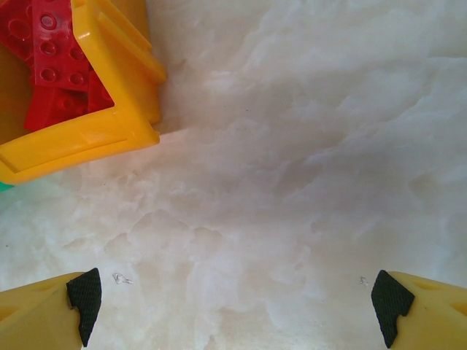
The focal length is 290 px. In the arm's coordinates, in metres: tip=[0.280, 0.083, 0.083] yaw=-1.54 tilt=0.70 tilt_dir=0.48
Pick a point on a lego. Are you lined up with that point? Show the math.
Lego: pixel (60, 61)
Spot straight below the gripper: (280, 260)
Gap right in the image ≈ -0.132 m
Gap up in the image ≈ 0.126 m
Image right, in the arm's axes = (cos(yaw), sin(yaw)) = (cos(-1.54), sin(-1.54)) = (0.031, -1.000)
Image up, in the arm's axes = (-sin(yaw), cos(yaw)) = (1.000, 0.031)
Move = gap right · image right + gap up · image up = -0.132 · (0.031, -1.000) + 0.126 · (1.000, 0.031) = (0.122, 0.136) m
Goal = tip + move = (0.280, 0.083) + (0.122, 0.136) = (0.402, 0.219) m
Distance to move = √(0.122² + 0.136²) = 0.183 m
Lined up (within 0.02 m)? 0.183 ≥ 0.02, so no
